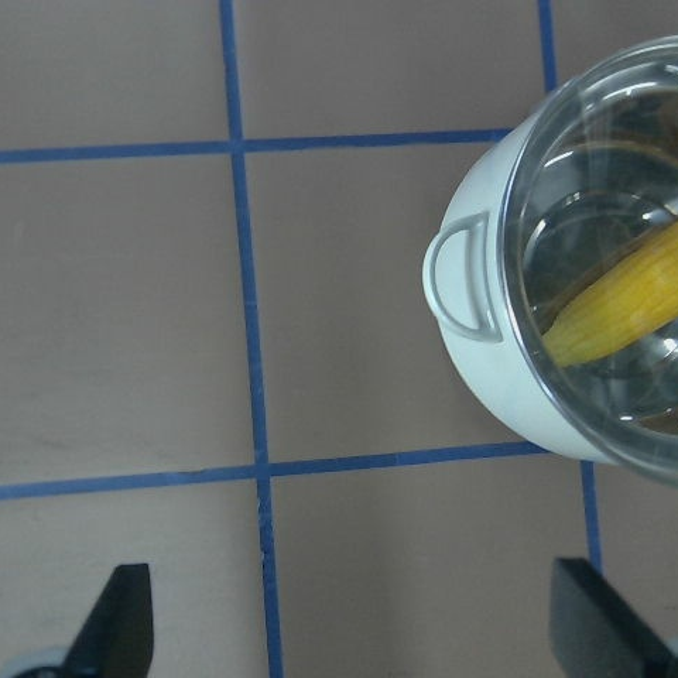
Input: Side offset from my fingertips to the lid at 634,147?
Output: right 20.6cm
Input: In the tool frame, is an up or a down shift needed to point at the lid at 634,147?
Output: up
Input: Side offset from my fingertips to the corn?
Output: right 20.6cm
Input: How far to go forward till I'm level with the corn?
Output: 24.2cm
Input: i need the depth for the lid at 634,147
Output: 41.9cm
